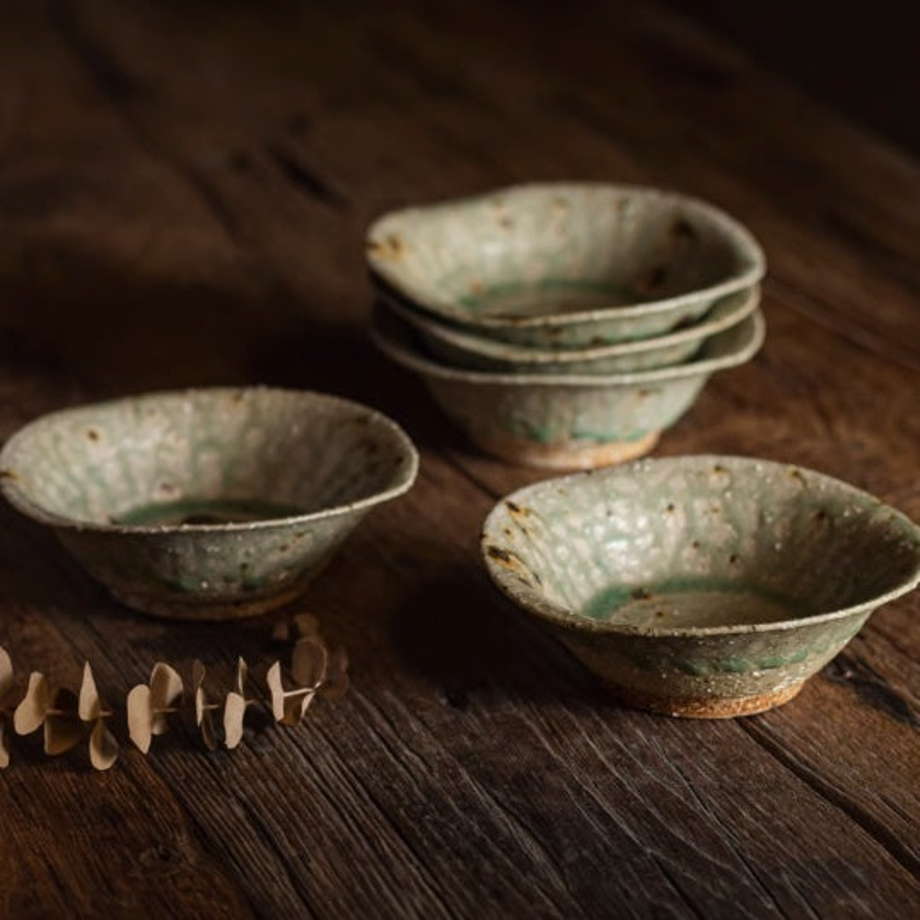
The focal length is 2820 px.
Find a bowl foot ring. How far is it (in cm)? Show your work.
Pixel: (709, 704)
Edge pixels: (623, 702), (797, 693)
Apparent size = √((797 - 623)² + (702 - 693)²) = 174 px
Real size ≈ 5.0 cm
Distance = focal length × real size / apparent size = 2820 × 5.0 / 174 = 81.0 cm
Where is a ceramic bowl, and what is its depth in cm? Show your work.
Pixel: (565, 262)
Edge pixels: (371, 262), (763, 262)
Apparent size = 763 - 371 = 392 px
Real size ≈ 14.0 cm
Distance = focal length × real size / apparent size = 2820 × 14.0 / 392 = 100.7 cm
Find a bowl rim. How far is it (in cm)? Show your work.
Pixel: (588, 314)
Edge pixels: (369, 260), (762, 253)
Apparent size = √((762 - 369)² + (260 - 253)²) = 393 px
Real size ≈ 13.1 cm
Distance = focal length × real size / apparent size = 2820 × 13.1 / 393 = 94.0 cm
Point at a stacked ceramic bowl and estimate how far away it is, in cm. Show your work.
Pixel: (565, 313)
Edge pixels: (374, 313), (760, 313)
Apparent size = 760 - 374 = 386 px
Real size ≈ 12.9 cm
Distance = focal length × real size / apparent size = 2820 × 12.9 / 386 = 94.2 cm
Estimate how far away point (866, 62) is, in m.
1.31
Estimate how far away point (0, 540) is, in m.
0.90
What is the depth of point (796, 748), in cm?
80.2
